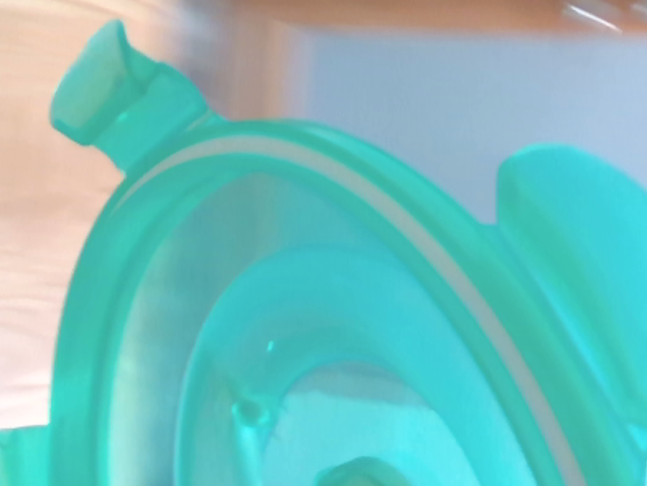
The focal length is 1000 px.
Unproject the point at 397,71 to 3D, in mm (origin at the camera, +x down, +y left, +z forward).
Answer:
(-346, -149, 2001)

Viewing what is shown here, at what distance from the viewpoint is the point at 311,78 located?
6.874 feet

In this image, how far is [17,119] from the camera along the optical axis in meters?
0.541

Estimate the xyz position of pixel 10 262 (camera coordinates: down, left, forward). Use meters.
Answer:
(0.010, 0.169, 0.551)

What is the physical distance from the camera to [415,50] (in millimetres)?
1977

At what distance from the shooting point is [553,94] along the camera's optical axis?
1831mm

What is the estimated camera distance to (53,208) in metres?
0.574

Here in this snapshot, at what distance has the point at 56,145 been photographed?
571 millimetres

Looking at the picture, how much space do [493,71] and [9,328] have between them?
58.09 inches

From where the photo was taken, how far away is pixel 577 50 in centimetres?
180.6

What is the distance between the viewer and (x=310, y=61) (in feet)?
6.863

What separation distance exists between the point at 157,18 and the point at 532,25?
1.335 metres

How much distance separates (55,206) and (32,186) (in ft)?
0.072

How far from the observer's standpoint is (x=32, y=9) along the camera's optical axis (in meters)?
0.541

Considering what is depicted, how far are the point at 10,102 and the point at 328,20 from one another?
5.190 ft

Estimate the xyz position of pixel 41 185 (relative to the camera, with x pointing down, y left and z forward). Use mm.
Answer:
(-32, 157, 564)
